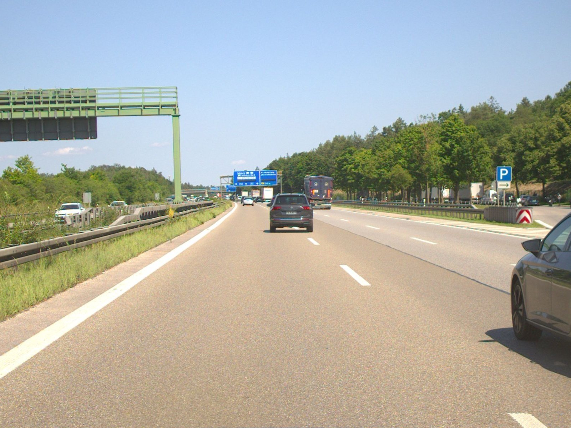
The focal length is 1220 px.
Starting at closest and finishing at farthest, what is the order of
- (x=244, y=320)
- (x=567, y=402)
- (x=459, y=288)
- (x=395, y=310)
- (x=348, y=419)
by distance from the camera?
1. (x=348, y=419)
2. (x=567, y=402)
3. (x=244, y=320)
4. (x=395, y=310)
5. (x=459, y=288)

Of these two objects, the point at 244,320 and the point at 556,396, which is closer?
the point at 556,396

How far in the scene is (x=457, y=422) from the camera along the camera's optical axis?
862 centimetres

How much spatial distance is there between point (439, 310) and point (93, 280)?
712cm

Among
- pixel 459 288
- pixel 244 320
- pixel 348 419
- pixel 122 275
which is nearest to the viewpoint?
pixel 348 419

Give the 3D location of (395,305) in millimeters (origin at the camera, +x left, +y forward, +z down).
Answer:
(-1620, 17957, 1335)

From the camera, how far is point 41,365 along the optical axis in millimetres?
11424

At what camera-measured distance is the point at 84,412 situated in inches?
351

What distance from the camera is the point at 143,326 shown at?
1477 cm

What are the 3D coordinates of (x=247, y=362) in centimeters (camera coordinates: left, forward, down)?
(36, 1166, 141)

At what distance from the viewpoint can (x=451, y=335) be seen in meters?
14.0

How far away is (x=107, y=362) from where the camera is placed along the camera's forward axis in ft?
38.0

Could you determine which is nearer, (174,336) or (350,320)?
(174,336)

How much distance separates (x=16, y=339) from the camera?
13504 millimetres

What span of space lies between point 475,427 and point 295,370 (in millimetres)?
2995

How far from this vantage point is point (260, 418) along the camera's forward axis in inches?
342

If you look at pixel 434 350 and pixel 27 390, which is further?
pixel 434 350

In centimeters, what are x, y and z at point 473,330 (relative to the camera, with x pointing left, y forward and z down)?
(-222, 1448, 137)

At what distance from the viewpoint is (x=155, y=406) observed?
919 cm

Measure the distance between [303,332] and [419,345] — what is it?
165 centimetres

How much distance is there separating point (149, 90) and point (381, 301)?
62.2m

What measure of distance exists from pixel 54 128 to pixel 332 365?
7037 centimetres

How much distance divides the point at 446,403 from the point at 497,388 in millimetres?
853
